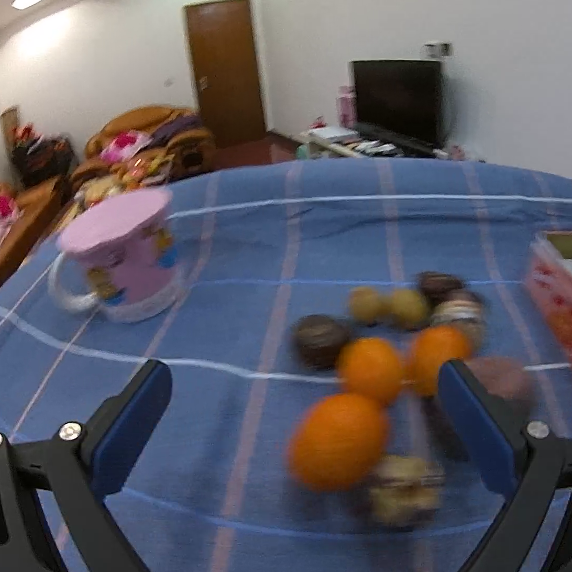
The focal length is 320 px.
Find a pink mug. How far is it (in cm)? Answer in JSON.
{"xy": [124, 259], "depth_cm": 21.0}
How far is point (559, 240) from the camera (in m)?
0.224
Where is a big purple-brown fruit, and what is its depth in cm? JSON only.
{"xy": [504, 380], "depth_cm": 11.6}
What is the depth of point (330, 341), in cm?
18.0
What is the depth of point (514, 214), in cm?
26.2
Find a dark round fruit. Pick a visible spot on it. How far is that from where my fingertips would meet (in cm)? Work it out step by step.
Where the fingertips would meet: at (301, 354), depth: about 13.1 cm
Dark round fruit: at (320, 338), depth: about 18.2 cm
Ahead = object depth - fingertip depth = 18.2 - 13.1 = 5.1 cm
Right of the fingertips: about 1.1 cm
Down from the fingertips: about 0.4 cm
Total distance = sqrt(ahead^2 + right^2 + down^2) = sqrt(5.1^2 + 1.1^2 + 0.4^2) = 5.2 cm
